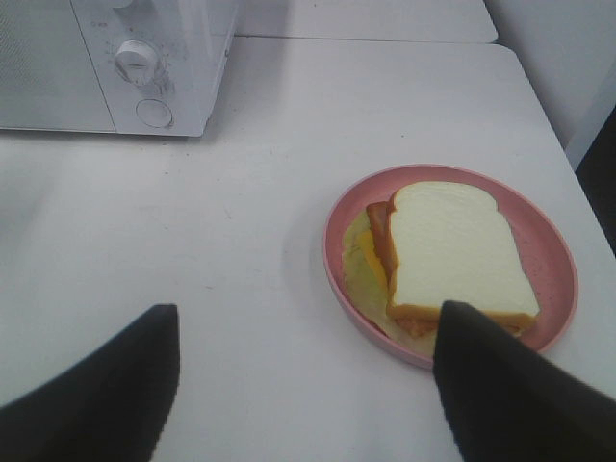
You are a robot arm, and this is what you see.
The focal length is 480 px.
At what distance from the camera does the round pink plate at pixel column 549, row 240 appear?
Along the camera's viewing axis, the round pink plate at pixel column 549, row 240 is 42 centimetres out.
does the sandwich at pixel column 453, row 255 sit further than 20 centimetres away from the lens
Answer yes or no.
Yes.
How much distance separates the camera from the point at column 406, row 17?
Measured from the camera, the point at column 406, row 17 is 76 centimetres away.
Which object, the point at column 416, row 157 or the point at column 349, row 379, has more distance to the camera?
Of the point at column 416, row 157 and the point at column 349, row 379, the one sitting further away is the point at column 416, row 157.
